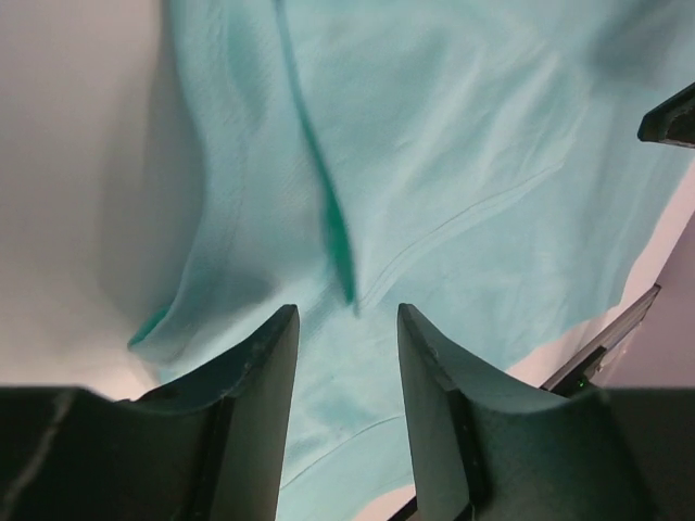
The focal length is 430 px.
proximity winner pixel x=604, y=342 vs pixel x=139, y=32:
Pixel x=139, y=32.
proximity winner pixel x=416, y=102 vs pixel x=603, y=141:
Pixel x=416, y=102.
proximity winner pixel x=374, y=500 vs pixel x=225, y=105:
Pixel x=225, y=105.
